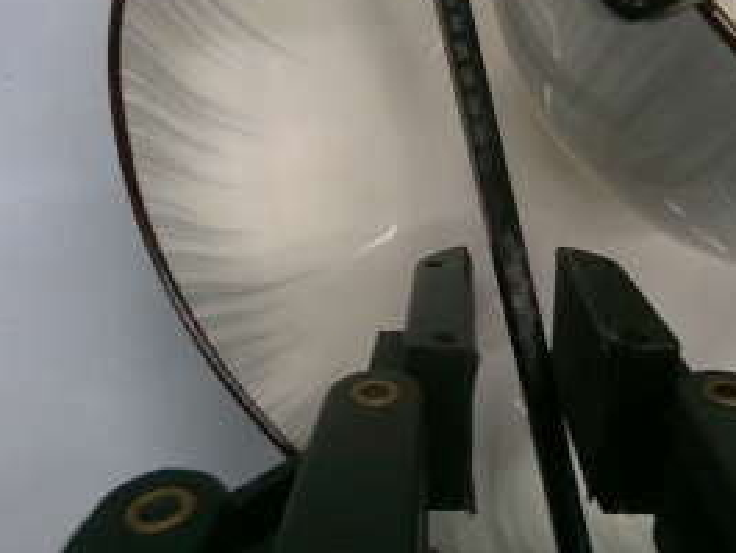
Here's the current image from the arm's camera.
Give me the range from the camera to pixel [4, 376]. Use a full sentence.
Pixel [4, 376] sits 4.3 inches from the camera.
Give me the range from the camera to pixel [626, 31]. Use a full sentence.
Pixel [626, 31] sits 2.7 inches from the camera.
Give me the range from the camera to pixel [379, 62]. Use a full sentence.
Pixel [379, 62] sits 5.1 inches from the camera.
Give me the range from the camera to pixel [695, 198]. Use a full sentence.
Pixel [695, 198] sits 3.1 inches from the camera.
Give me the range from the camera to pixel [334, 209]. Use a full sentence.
Pixel [334, 209] sits 4.7 inches from the camera.
